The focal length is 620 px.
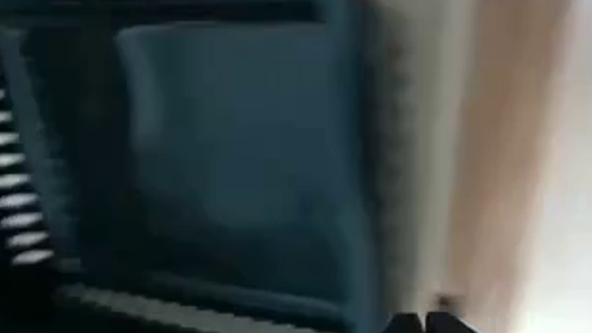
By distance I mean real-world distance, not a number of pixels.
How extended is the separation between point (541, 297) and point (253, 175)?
0.374 feet

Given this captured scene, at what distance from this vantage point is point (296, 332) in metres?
0.25

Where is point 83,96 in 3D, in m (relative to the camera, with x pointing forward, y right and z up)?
(0.253, -0.081, 0.026)

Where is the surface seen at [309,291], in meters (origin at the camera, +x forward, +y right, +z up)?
(0.239, 0.006, -0.049)

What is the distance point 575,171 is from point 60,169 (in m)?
0.20

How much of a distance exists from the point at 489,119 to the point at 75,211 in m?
0.18

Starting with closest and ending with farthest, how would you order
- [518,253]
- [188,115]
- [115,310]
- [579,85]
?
[579,85] < [518,253] < [188,115] < [115,310]

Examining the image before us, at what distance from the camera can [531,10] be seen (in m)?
0.18

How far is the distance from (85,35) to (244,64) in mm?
66

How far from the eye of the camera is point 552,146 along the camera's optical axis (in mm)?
194

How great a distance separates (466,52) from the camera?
0.20 m

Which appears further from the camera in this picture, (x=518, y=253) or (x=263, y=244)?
(x=263, y=244)

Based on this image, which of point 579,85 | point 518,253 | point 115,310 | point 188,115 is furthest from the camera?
point 115,310

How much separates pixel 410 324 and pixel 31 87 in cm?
21.0

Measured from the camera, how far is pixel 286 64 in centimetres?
21.1

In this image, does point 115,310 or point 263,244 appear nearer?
point 263,244

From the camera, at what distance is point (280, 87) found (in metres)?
0.21

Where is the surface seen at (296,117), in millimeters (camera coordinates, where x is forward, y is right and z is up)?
(216, 1, 16)

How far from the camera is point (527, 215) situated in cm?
20.5

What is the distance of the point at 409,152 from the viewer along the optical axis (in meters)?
0.22

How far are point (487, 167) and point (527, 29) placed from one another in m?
0.05

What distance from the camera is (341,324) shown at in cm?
23.6
